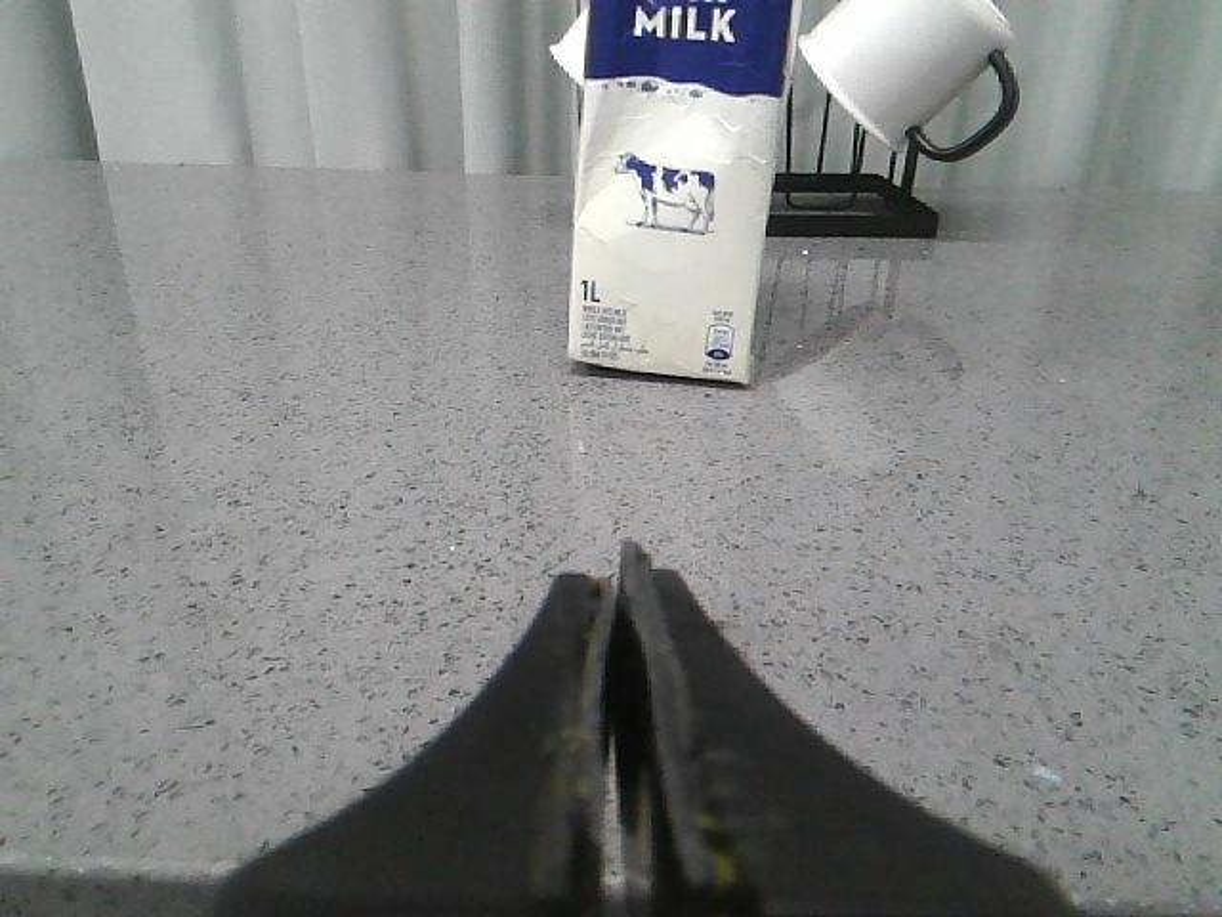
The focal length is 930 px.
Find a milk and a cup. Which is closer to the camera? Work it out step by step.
Milk: at (684, 77), depth ~ 32.6 cm
Cup: at (892, 58), depth ~ 52.0 cm
Compare the depths: 32.6 < 52.0
Closer to the camera: milk
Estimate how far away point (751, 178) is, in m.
0.334
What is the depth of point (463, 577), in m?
0.255
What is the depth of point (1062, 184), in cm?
75.0
